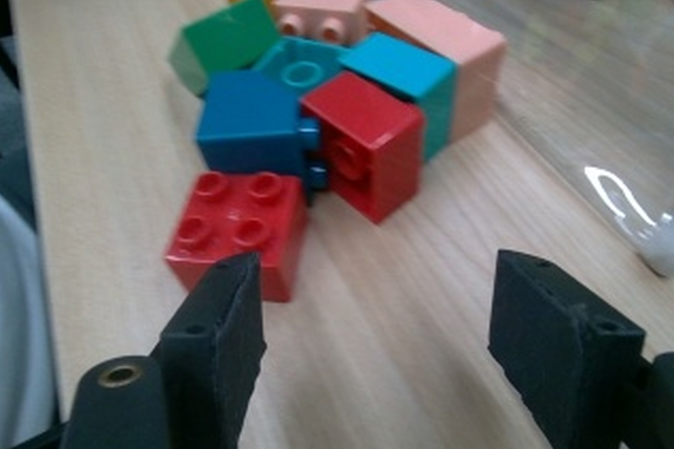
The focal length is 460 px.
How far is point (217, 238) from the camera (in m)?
0.125
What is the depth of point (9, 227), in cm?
23.4
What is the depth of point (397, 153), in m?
0.128
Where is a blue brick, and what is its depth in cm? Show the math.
Pixel: (403, 66)
Opposite edges: (371, 34), (450, 123)
Size in the image = √((450 − 371)² + (123 − 34)²) = 119 px
True size ≈ 3.8 cm
Distance from the camera = focal length × true size / size in the image = 460 × 3.8 / 119 = 14.7 cm
